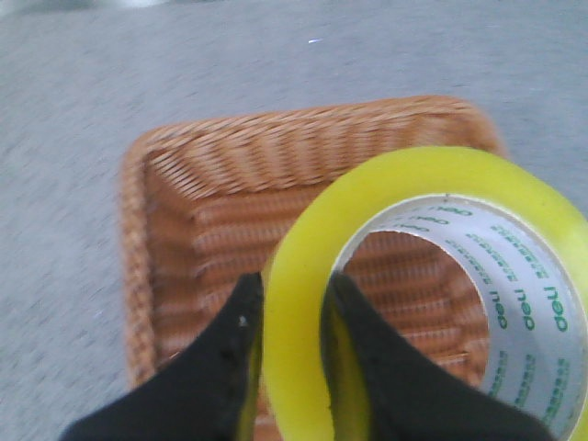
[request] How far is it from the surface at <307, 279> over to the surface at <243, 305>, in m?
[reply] 0.020 m or so.
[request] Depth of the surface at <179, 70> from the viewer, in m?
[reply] Approximately 0.370 m.
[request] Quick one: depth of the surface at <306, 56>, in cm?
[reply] Depth: 38.1 cm.
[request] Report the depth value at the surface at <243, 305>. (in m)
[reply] It's roughly 0.096 m from the lens.
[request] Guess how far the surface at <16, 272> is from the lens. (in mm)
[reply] The depth is 312 mm.
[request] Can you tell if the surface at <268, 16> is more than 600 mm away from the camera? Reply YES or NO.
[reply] NO.
